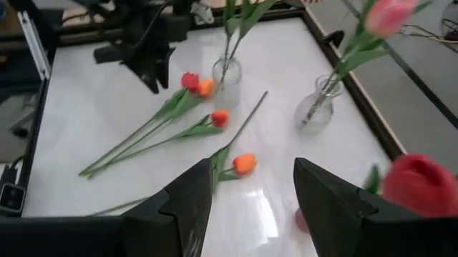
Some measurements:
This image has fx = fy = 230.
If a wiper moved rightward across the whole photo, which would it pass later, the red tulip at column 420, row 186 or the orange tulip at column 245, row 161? The red tulip.
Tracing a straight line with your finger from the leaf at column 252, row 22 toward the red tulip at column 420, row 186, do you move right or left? Right.
